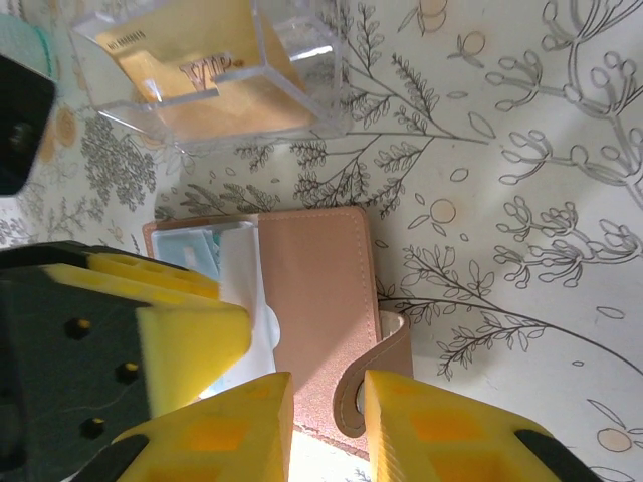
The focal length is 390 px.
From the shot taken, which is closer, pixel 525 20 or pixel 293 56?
pixel 525 20

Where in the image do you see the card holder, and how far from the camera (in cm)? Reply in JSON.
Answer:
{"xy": [310, 290], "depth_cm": 16.1}

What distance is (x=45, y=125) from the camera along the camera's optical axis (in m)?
0.141

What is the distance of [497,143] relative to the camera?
0.413ft

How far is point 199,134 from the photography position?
0.600 ft

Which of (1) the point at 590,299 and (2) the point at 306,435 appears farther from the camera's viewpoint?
(2) the point at 306,435

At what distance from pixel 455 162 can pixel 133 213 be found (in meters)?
0.205

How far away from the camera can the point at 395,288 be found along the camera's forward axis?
156 millimetres

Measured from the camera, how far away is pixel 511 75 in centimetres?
12.0

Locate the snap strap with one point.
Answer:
(377, 363)

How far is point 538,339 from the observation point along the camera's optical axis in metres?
0.130

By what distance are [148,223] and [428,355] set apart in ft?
0.582

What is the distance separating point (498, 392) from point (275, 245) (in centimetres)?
10.3

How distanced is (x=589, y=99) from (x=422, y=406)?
0.099 metres

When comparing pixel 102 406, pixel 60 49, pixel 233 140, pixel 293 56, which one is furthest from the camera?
pixel 60 49

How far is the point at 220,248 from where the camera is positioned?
7.16 inches

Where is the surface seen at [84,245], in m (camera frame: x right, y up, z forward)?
(-0.096, -0.002, 0.155)

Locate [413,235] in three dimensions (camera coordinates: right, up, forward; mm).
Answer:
(33, 2, 148)

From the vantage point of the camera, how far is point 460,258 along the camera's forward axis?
0.457 feet

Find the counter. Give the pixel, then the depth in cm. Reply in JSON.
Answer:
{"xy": [502, 201], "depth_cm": 12.8}
